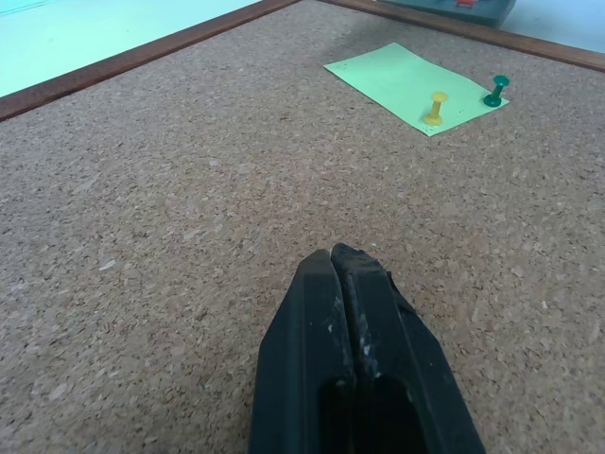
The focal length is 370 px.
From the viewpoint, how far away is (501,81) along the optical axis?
0.16m

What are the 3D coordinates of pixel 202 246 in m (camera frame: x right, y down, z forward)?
(-0.030, 0.005, 0.112)

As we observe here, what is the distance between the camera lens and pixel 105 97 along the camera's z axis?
0.563 ft

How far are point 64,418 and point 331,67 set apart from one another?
0.18 m

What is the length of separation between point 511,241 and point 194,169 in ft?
0.36

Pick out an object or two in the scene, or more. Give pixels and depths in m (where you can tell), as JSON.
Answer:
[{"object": "yellow pushpin", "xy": [435, 106], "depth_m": 0.151}, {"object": "green pushpin", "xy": [496, 92], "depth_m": 0.162}, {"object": "tray", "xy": [416, 4]}]

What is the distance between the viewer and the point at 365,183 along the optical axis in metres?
0.13

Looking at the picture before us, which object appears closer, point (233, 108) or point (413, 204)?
point (413, 204)

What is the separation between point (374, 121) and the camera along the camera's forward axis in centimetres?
15.5

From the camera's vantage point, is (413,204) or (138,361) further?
(413,204)

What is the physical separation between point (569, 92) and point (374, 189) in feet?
0.40

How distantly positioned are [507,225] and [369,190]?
0.149 feet

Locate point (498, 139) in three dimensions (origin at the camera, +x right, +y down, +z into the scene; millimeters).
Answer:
(79, -37, 147)

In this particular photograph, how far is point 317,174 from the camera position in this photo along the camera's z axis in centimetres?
13.3

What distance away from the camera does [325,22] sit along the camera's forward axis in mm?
232

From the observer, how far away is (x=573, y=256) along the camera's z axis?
0.354 ft

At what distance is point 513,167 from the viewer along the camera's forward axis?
135 mm

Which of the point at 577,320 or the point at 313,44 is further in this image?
the point at 313,44
